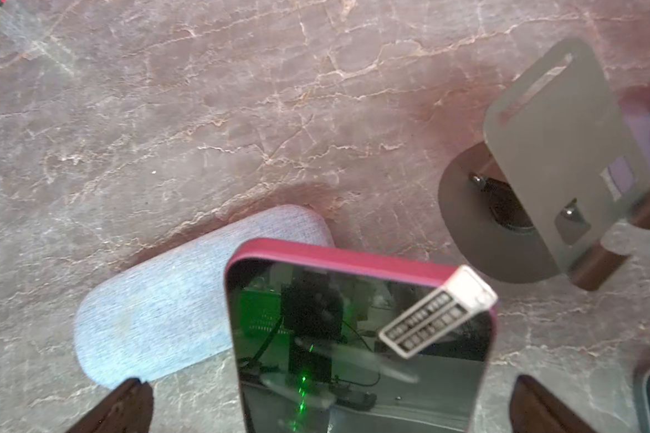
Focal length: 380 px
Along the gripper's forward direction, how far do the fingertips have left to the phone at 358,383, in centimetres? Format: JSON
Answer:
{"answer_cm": 1.1}
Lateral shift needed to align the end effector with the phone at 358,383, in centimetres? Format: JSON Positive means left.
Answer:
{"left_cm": -1.2}
